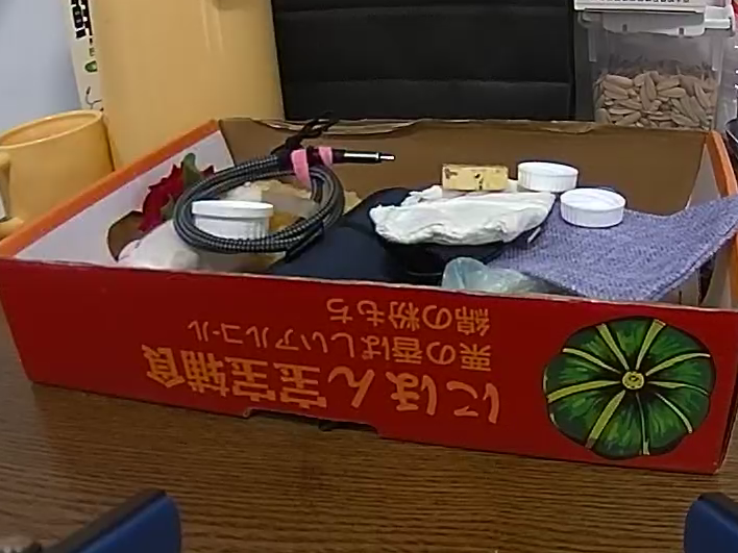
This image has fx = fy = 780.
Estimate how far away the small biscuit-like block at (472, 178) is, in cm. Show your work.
Real span: about 3.2 cm
Edges: (441, 178), (508, 178)
Span in the image = 508 - 441 = 67 px
Distance = focal length * real span / span in the image = 780 * 3.2 / 67 = 37.3 cm
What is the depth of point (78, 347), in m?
0.329
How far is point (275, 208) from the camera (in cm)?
38.8
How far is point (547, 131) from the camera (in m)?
0.455
